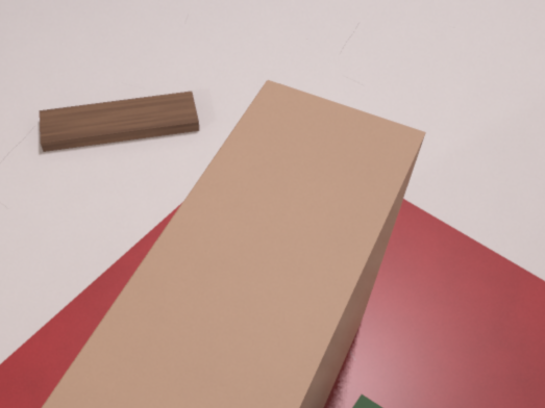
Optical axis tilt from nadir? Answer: 39°
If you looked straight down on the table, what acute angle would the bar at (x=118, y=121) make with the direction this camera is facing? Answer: 73°
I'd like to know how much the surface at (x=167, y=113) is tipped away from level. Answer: 0°
